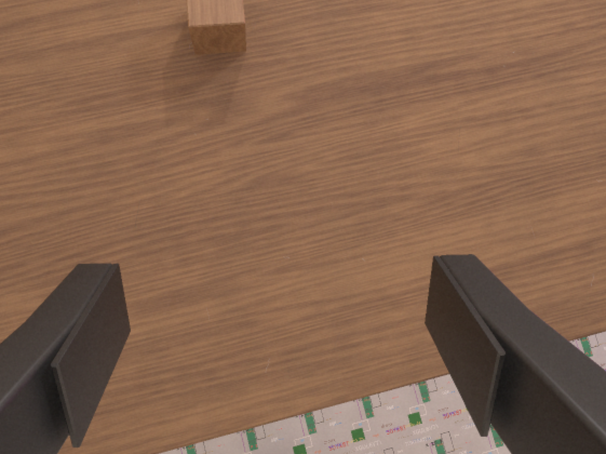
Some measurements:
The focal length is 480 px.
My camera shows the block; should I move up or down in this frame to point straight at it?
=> up
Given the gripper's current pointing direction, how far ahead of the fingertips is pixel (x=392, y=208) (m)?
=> 0.270
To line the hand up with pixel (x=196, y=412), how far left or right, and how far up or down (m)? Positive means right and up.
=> -0.062, -0.222
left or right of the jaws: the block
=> left
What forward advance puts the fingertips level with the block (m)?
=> 0.308
